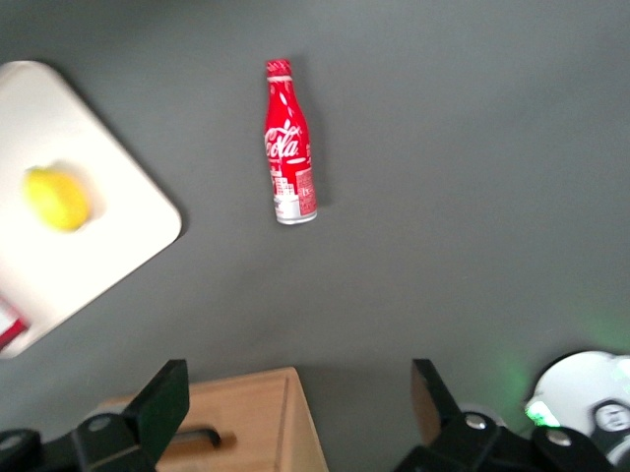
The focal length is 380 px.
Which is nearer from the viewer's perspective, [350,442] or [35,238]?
[35,238]

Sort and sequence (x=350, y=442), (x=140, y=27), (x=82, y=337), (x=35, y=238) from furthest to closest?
(x=350, y=442), (x=82, y=337), (x=35, y=238), (x=140, y=27)

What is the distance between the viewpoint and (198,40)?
17.04 inches

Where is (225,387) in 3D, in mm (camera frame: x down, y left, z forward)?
(235, 145, 586)

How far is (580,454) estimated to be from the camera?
8.3 cm

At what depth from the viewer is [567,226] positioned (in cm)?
52.2

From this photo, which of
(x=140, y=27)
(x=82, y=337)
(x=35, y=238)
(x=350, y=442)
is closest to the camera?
(x=140, y=27)

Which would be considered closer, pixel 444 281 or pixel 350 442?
pixel 444 281

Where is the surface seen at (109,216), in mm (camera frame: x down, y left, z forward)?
(-26, 277, 499)

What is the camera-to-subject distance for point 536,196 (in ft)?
1.659

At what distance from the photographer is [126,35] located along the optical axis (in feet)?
1.411

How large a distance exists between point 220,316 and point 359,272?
0.215 meters

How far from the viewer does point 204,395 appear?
0.580 meters

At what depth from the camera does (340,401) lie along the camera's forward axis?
2.035 ft

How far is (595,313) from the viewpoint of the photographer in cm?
57.3

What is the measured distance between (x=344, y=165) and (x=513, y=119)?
8.60 inches

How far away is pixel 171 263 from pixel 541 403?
2.050 feet

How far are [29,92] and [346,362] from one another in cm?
55.4

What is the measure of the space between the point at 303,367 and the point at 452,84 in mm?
453

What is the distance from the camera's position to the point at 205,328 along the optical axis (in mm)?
564

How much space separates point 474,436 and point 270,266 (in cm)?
45.5

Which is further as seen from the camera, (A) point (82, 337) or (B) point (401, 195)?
(A) point (82, 337)

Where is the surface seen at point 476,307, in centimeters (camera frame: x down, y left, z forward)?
(10.6, -23.5, 56.3)
